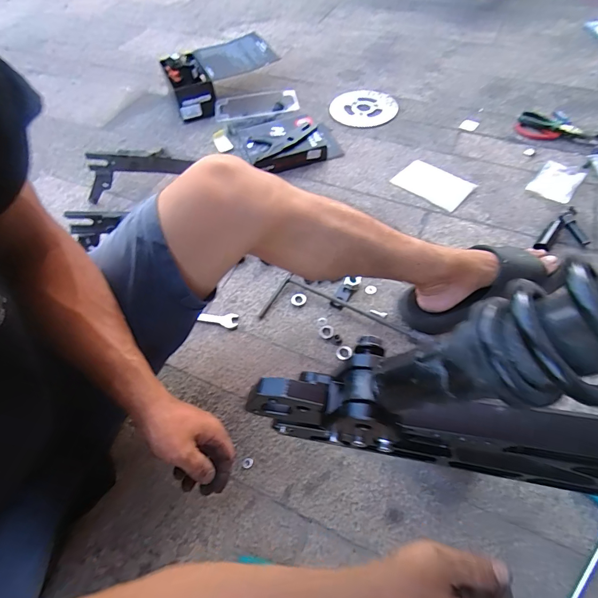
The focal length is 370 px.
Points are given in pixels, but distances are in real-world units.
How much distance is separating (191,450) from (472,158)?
810 mm

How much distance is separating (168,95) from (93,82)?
0.27 metres

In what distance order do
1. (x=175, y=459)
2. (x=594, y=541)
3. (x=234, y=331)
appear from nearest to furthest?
(x=175, y=459)
(x=594, y=541)
(x=234, y=331)

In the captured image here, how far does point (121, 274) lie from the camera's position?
16.11 inches

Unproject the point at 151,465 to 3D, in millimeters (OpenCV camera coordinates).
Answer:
(-203, 229, 504)

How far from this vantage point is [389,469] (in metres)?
0.48

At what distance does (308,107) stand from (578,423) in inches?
38.34

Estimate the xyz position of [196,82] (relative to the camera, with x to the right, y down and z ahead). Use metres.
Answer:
(-0.253, -0.532, 0.899)

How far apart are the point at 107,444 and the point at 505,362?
0.41m

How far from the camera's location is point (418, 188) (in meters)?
0.77

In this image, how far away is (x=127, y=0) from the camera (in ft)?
4.83

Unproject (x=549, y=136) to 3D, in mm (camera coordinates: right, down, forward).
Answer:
(570, -369, 831)

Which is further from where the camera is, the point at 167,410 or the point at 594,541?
the point at 594,541

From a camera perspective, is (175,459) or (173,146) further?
(173,146)

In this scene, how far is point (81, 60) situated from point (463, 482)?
5.009 feet

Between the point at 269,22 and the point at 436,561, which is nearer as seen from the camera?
the point at 436,561

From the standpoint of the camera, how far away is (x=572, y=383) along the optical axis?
0.389 feet

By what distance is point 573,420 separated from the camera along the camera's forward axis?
21.4 cm

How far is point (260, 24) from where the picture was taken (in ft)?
4.01

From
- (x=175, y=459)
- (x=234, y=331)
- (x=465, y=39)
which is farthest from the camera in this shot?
(x=465, y=39)

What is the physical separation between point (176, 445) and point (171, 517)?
6.58 inches

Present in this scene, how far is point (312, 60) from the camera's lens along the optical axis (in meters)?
1.09

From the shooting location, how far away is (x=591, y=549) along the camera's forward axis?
41.9 centimetres
